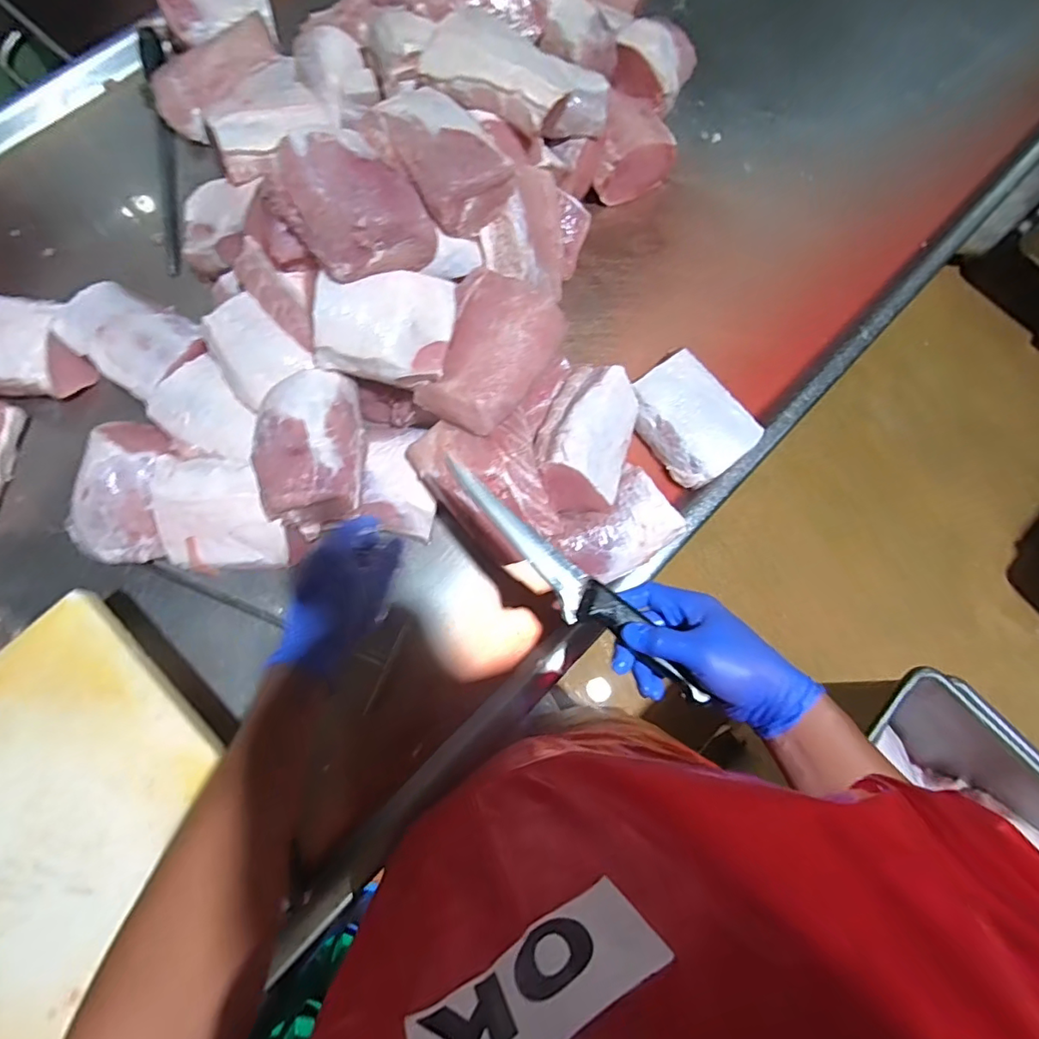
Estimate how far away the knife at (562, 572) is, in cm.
46.9
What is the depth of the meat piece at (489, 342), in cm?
59.8
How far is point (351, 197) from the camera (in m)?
0.52
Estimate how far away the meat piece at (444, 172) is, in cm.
60.4
